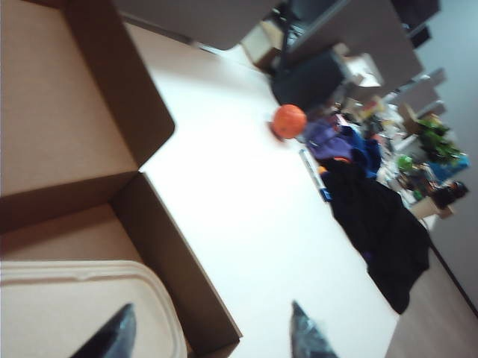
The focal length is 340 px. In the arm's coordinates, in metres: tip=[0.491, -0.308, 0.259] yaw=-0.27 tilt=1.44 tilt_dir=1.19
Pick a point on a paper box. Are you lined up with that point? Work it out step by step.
Paper box: pixel (85, 115)
Spot straight below the gripper: below the picture
Gap right in the picture ~ -0.064 m
Gap up in the picture ~ 0.231 m
Picture right, in the arm's axes = (cos(yaw), sin(yaw)) = (cos(-0.27), sin(-0.27)) = (0.964, -0.267)
Picture up, in the arm's axes = (-sin(yaw), cos(yaw)) = (0.267, 0.964)
Move = gap right * picture right + gap up * picture up = -0.064 * (0.964, -0.267) + 0.231 * (0.267, 0.964) = (0.000, 0.240) m
Goal = tip + move = (0.491, -0.308) + (0.000, 0.240) = (0.491, -0.068) m
Distance to move = sqrt(0.000**2 + 0.240**2) = 0.240 m
Lined up (within 0.02 m)? 0.240 >= 0.02, so no
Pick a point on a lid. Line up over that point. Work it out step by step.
Lid: pixel (57, 302)
Spot straight below the gripper: below the picture
Gap right in the picture ~ -0.009 m
Gap up in the picture ~ 0.076 m
Picture right, in the arm's axes = (cos(yaw), sin(yaw)) = (cos(-0.27), sin(-0.27)) = (0.964, -0.267)
Picture up, in the arm's axes = (-sin(yaw), cos(yaw)) = (0.267, 0.964)
Move = gap right * picture right + gap up * picture up = -0.009 * (0.964, -0.267) + 0.076 * (0.267, 0.964) = (0.012, 0.076) m
Goal = tip + move = (0.491, -0.308) + (0.012, 0.076) = (0.503, -0.232) m
Distance to move = sqrt(0.012**2 + 0.076**2) = 0.077 m
Lined up before moving (within 0.02 m)? 0.077 >= 0.02, so no
